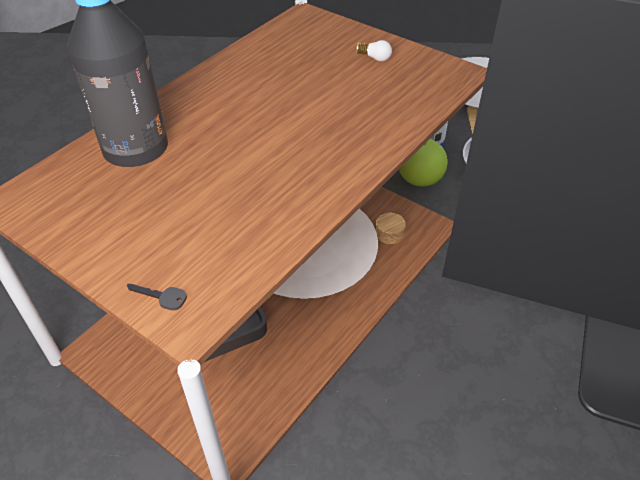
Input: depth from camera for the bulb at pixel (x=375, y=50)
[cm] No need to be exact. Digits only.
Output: 74
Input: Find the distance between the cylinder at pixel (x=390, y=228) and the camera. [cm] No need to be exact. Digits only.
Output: 89
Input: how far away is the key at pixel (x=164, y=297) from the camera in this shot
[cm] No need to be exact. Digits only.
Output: 51
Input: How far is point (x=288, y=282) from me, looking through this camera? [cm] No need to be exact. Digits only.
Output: 84
